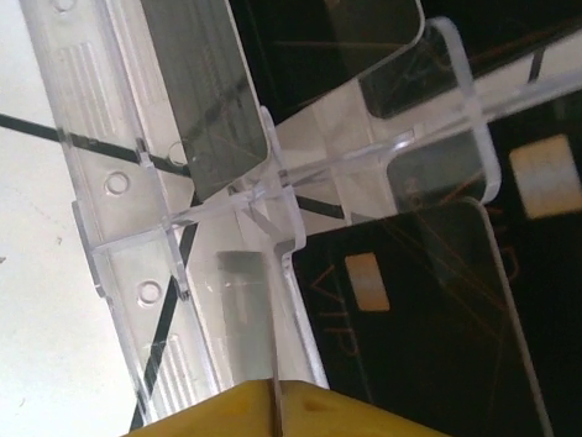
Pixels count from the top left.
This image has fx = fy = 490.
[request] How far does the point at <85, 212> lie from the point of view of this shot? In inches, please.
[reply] ~6.0 in
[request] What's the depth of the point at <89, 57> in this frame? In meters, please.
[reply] ~0.154 m
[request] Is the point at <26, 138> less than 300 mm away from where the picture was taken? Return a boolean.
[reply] True
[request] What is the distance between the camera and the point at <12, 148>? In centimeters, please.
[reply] ~15.2 cm
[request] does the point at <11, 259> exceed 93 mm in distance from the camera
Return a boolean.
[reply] True
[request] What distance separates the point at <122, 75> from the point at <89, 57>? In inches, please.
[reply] ~0.5 in
